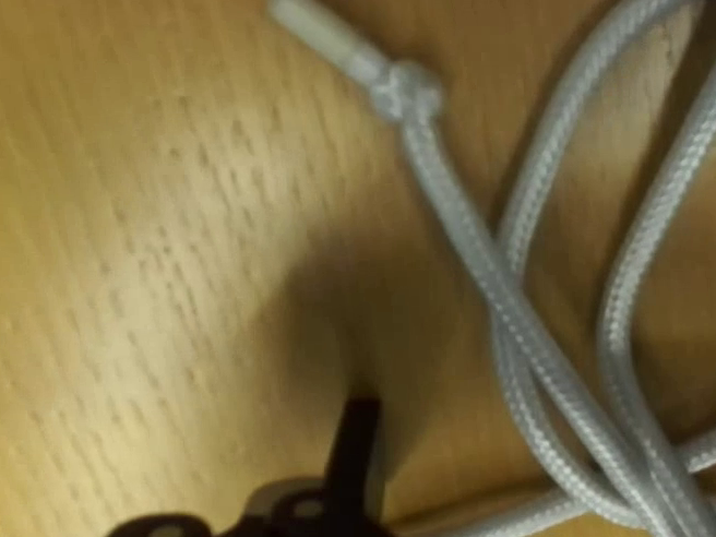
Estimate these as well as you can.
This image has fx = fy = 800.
Of pixel (404, 10) and pixel (589, 488), nearest the camera position is pixel (404, 10).
Measured in 3D, the distance from pixel (714, 21) to pixel (404, 10) is 2.0 inches.
The camera is separated from pixel (640, 481) by 5.9 inches.
From the lens, pixel (80, 262) is about 5.8 inches away.
The scene depth at pixel (34, 73) is 5.5 inches.
Pixel (714, 21) sits 5.1 inches from the camera.
The distance between the lens and pixel (128, 1) is 5.3 inches.
